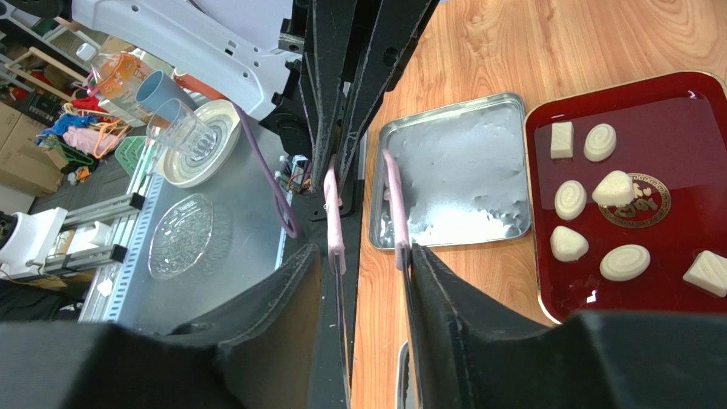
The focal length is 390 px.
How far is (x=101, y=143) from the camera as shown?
299.5 centimetres

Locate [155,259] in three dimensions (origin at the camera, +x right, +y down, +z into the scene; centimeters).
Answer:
(-35.8, 9.5, 66.8)

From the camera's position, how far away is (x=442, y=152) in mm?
479

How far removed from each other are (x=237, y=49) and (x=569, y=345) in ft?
1.440

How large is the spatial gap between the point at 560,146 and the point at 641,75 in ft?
0.382

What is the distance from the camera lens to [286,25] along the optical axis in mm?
235

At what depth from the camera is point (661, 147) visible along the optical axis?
35.9 centimetres

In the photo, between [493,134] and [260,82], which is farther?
[493,134]

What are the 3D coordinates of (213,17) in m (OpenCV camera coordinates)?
(-0.275, -0.345, 0.715)

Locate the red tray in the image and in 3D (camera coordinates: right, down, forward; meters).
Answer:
(672, 136), at (0.287, -0.063, 0.358)

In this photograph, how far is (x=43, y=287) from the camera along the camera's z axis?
0.868 m

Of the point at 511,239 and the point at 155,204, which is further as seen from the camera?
the point at 155,204

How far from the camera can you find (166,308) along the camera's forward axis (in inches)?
23.86

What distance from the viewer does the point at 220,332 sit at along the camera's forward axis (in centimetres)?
6.6

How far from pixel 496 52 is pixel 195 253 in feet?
1.757

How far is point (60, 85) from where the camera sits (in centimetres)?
365.4

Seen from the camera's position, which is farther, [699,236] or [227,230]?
[227,230]

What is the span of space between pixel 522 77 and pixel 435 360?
1.524ft
